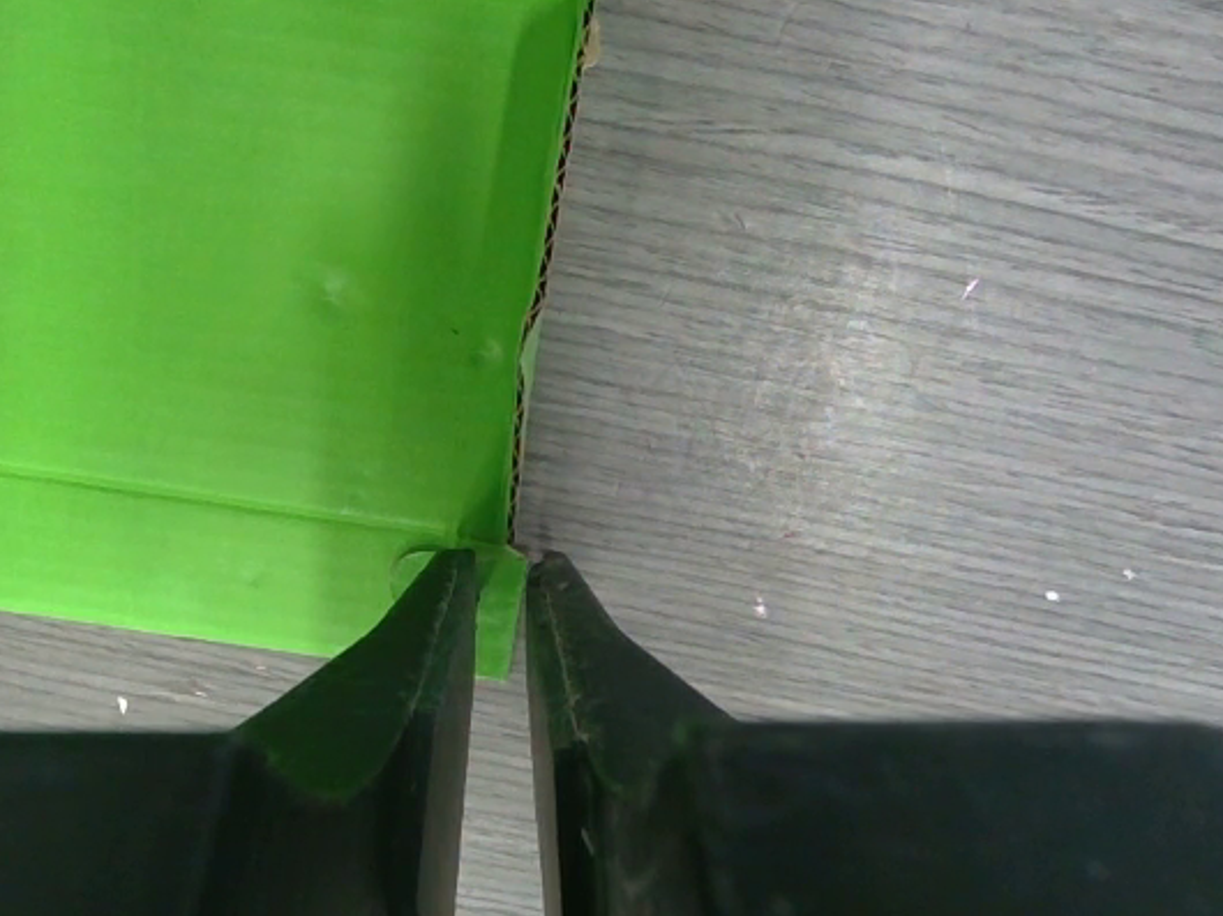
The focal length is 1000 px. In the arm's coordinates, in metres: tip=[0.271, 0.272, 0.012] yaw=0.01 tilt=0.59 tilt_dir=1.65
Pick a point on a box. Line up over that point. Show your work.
Box: at (61, 169)
Spot straight below the gripper: (494, 570)
Error right in the image ≈ -0.058 m
Error up in the image ≈ 0.058 m
Image right, in the arm's axes = (cos(yaw), sin(yaw)) = (cos(0.01), sin(0.01)) = (1.000, 0.010)
Image up, in the arm's axes = (-sin(yaw), cos(yaw)) = (-0.010, 1.000)
Move = error right * image right + error up * image up = -0.058 * (1.000, 0.010) + 0.058 * (-0.010, 1.000) = (-0.059, 0.057) m
Target = tip + move = (0.271, 0.272) + (-0.059, 0.057) = (0.212, 0.329) m
Distance to move = sqrt((-0.059)^2 + 0.057^2) = 0.082 m
Already lined up (within 0.02 m)? 0.082 >= 0.02, so no
